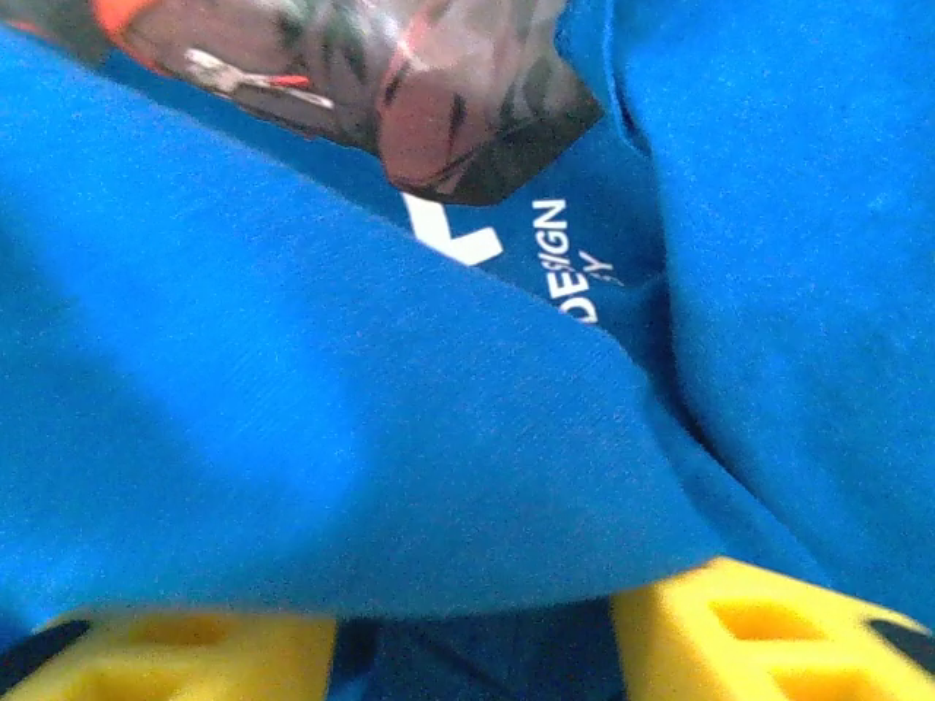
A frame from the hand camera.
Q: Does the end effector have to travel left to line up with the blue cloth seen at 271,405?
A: Yes.
